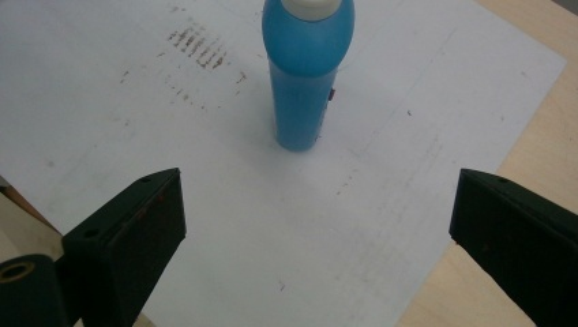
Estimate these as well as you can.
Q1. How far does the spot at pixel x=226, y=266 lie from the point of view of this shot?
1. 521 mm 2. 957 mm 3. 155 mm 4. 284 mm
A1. 4

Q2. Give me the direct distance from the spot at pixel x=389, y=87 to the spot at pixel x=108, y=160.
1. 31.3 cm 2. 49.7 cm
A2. 1

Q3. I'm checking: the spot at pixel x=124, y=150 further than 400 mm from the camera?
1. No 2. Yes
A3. 1

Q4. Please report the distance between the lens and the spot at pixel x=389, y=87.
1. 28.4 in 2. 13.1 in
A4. 2

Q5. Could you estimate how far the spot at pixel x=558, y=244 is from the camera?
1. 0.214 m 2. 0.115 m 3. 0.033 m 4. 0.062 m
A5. 4

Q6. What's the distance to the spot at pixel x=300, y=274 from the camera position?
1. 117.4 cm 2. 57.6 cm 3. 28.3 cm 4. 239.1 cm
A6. 3

